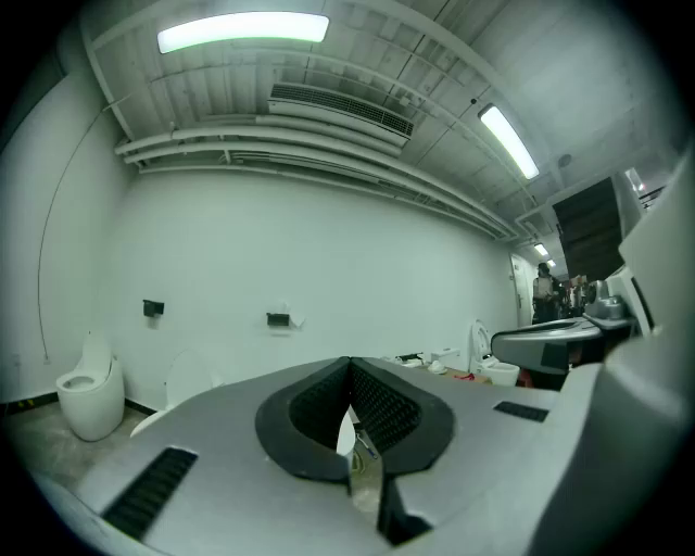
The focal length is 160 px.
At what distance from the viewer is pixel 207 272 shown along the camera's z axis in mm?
1131

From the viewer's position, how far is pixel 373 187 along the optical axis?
177.7cm

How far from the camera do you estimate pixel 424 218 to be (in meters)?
2.079

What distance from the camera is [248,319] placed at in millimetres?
1170

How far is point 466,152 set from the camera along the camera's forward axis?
1.410 metres

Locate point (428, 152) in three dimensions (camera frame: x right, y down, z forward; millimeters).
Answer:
(926, -1442, 1526)

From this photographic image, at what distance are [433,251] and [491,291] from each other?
1.526 m

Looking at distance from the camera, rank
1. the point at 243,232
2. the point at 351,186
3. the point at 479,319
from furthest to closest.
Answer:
the point at 479,319, the point at 351,186, the point at 243,232

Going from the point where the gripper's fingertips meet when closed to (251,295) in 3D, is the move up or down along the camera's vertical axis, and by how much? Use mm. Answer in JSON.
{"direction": "down", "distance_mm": 101}

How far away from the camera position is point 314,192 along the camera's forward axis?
1.612 m

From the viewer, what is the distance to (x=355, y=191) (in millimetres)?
1790

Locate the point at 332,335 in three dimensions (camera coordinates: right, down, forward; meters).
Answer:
(-0.132, 0.498, 1.358)

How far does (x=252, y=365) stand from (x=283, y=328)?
1.296ft

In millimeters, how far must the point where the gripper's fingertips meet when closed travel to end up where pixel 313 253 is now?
1420

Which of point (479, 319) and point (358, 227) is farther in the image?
point (479, 319)

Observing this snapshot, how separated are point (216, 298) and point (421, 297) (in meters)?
1.996

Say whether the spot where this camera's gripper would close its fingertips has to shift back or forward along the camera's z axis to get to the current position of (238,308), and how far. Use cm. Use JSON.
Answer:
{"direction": "forward", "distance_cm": 105.2}

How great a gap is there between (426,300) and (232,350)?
6.394ft

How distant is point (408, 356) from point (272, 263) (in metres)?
1.521

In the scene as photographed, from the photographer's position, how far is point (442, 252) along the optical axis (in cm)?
205.0

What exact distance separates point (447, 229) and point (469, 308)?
47.72 inches

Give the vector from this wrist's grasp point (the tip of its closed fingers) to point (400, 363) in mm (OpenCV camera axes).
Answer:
(449, 710, 1209)

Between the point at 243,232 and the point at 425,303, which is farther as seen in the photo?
the point at 425,303

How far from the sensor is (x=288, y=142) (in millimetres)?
1223

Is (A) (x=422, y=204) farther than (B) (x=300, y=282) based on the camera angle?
Yes

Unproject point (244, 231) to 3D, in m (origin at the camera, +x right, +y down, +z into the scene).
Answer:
(-0.922, -0.403, 1.302)

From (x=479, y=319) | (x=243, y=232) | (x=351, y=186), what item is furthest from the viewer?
(x=479, y=319)
